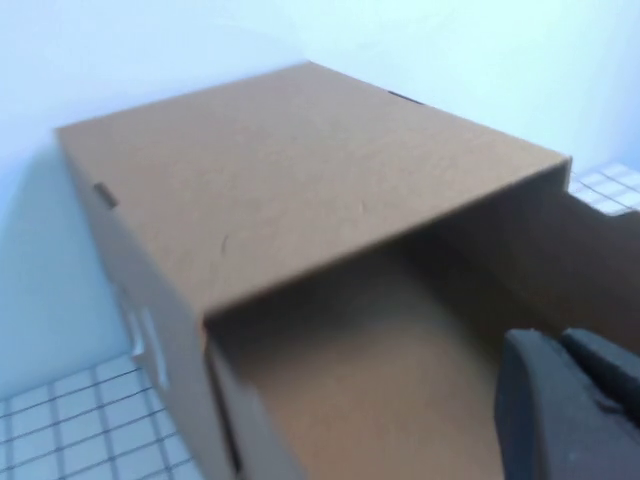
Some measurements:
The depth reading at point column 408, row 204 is 0.38m.
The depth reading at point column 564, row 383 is 0.09m.
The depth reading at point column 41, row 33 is 0.52m.
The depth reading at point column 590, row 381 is 0.10m.
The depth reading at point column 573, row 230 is 0.46m.
